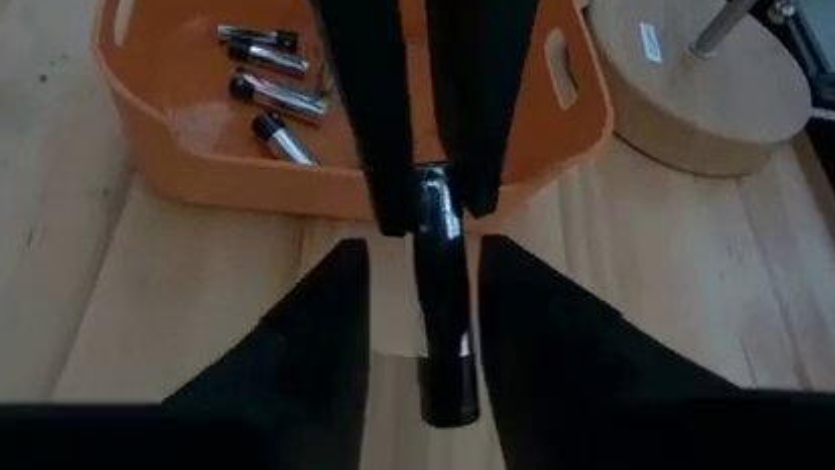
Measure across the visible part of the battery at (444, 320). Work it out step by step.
Physical span ~ 4.2 cm
Edge pixels: (436, 165), (451, 427)
Apparent span = sqrt((451 - 436)**2 + (427 - 165)**2) = 262 px
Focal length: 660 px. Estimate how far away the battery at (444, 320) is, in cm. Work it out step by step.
Distance = focal length * physical span / apparent span = 660 * 4.2 / 262 = 10.6 cm
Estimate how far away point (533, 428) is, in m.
0.075
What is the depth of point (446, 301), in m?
0.105
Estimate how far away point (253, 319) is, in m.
0.264
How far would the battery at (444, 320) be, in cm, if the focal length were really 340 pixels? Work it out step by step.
Distance = focal length * physical span / apparent span = 340 * 4.2 / 262 = 5.5 cm
